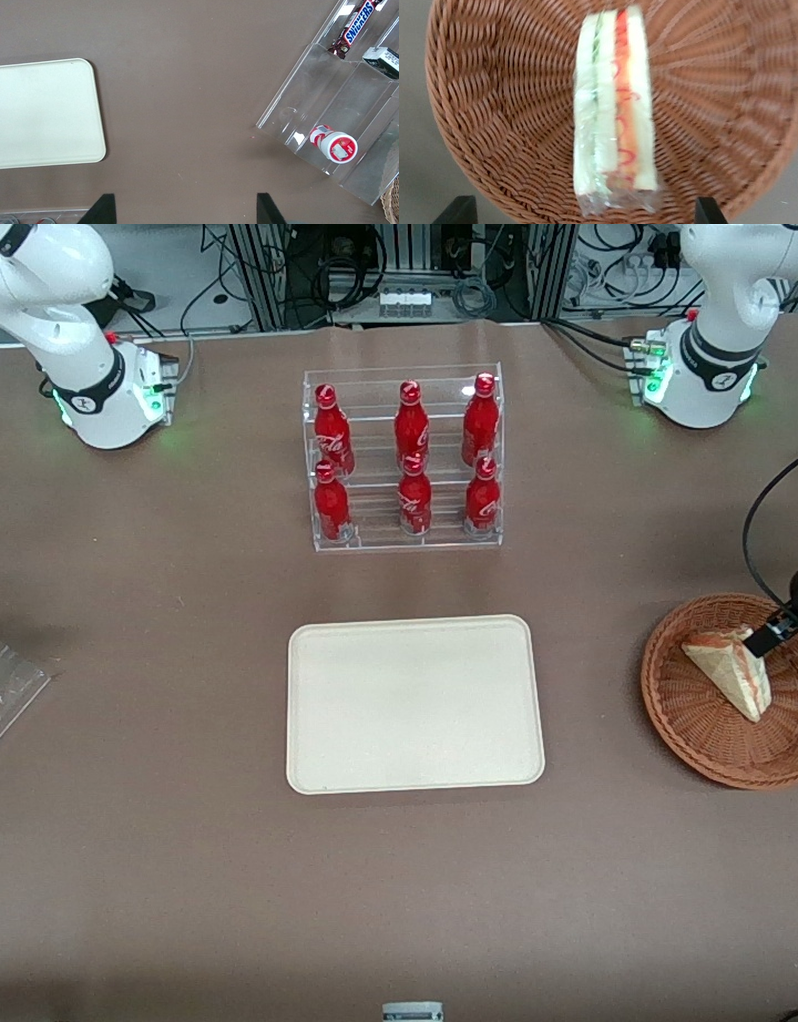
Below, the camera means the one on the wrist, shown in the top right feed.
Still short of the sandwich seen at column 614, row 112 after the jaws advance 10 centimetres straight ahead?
nope
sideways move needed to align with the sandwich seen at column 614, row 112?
right: 1.1 centimetres
